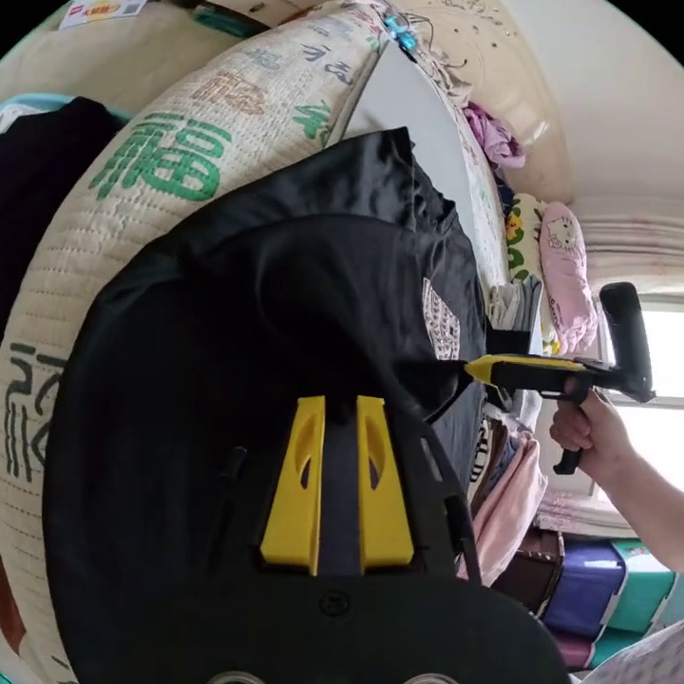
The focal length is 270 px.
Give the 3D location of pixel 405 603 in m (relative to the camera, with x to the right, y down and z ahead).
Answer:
(0.014, 0.053, 0.036)

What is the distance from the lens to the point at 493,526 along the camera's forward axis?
18.86 inches

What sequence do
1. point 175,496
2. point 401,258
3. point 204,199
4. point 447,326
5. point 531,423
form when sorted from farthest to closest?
1. point 531,423
2. point 447,326
3. point 401,258
4. point 204,199
5. point 175,496

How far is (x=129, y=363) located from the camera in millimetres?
119

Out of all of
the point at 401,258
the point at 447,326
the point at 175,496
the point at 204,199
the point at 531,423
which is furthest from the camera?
the point at 531,423

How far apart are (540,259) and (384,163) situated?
151.1cm

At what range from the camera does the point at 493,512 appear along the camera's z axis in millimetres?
495

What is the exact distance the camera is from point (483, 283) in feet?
2.275

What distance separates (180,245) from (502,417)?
0.740m

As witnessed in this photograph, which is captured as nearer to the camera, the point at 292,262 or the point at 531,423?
the point at 292,262

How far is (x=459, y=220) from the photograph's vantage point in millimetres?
526

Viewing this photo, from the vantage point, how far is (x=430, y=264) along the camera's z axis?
0.388 meters

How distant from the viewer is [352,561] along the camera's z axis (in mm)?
196

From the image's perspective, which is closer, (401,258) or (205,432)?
(205,432)

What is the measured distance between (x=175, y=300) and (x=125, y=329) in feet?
0.111

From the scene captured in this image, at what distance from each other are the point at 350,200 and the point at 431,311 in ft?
0.652

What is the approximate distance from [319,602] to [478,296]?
2.117ft

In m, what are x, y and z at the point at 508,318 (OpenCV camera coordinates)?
(0.485, -0.085, 0.696)

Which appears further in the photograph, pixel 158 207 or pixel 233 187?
pixel 233 187

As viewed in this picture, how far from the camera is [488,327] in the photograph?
0.676 meters

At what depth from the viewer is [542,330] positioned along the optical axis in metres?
1.186

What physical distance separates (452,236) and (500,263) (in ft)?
2.426

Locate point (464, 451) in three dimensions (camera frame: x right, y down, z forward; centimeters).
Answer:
(23.5, 20.1, 44.4)
